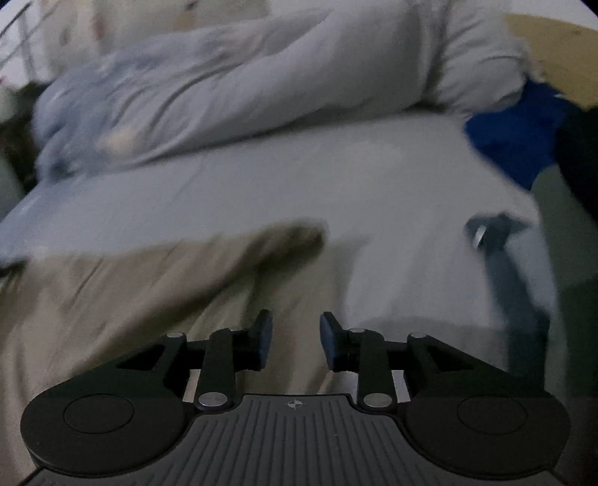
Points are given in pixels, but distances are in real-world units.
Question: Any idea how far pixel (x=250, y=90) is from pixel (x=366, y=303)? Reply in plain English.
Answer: The distance is about 0.406 m.

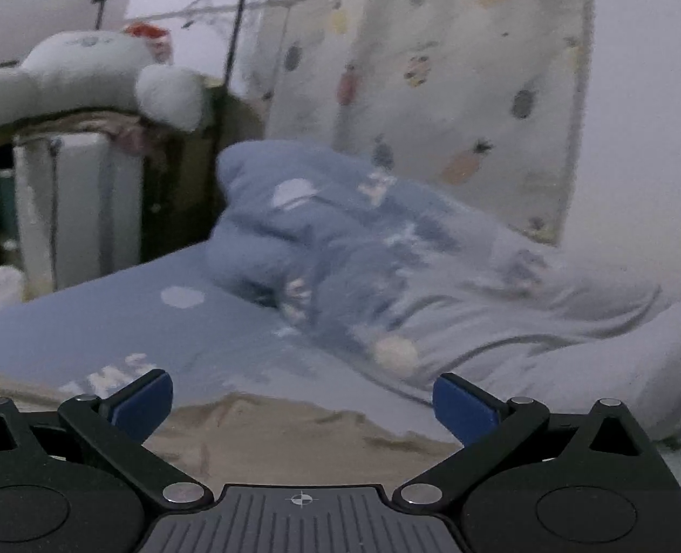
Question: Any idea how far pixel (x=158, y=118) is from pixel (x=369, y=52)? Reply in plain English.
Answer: The distance is about 0.671 m.

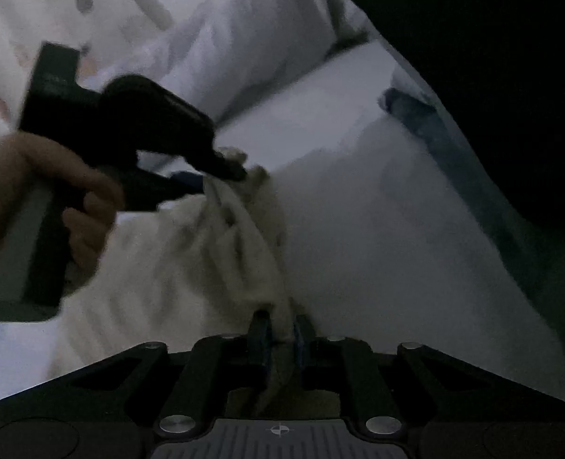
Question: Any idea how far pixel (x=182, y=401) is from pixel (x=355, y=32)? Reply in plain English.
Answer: The distance is about 0.813 m.

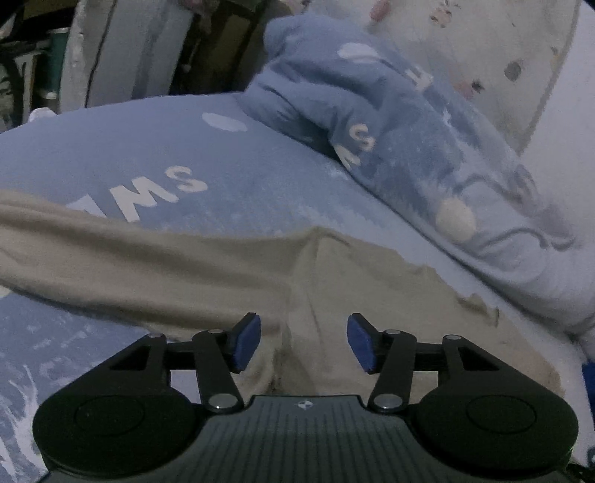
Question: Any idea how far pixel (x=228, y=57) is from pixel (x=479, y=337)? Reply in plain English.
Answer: The distance is about 1.157 m.

